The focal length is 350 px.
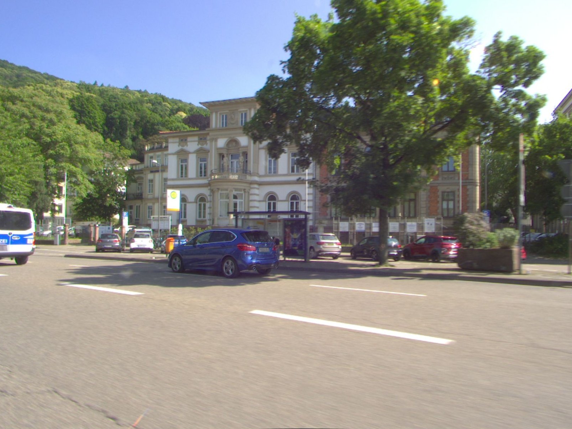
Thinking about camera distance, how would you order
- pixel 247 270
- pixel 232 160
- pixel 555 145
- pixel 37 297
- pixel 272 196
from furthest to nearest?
pixel 272 196
pixel 232 160
pixel 555 145
pixel 247 270
pixel 37 297

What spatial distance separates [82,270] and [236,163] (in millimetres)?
26266

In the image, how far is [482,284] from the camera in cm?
970

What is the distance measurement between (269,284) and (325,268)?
441cm

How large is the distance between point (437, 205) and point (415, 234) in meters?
4.13

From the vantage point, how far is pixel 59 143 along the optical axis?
4885cm

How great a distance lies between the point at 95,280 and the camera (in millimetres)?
10100

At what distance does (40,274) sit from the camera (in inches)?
452

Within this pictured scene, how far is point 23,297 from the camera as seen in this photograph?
24.4ft

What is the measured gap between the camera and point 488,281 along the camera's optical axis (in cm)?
1010

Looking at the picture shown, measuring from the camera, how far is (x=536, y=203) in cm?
2401

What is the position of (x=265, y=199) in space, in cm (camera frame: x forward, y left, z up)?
(3680, 210, 152)

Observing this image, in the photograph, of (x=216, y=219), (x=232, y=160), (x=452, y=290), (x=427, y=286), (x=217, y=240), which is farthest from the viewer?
(x=232, y=160)

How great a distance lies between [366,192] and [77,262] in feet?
43.5

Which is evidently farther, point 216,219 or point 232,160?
point 232,160

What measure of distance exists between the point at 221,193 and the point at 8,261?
22293mm

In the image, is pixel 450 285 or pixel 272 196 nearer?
pixel 450 285

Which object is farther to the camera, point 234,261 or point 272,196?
point 272,196

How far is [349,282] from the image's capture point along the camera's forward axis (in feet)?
33.1

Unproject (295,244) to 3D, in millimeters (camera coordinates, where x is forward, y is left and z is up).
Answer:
(17207, -498, -1422)

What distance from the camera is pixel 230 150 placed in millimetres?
37993

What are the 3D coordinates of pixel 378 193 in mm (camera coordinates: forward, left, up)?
(14737, -3936, 872)

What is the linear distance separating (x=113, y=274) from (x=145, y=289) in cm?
403
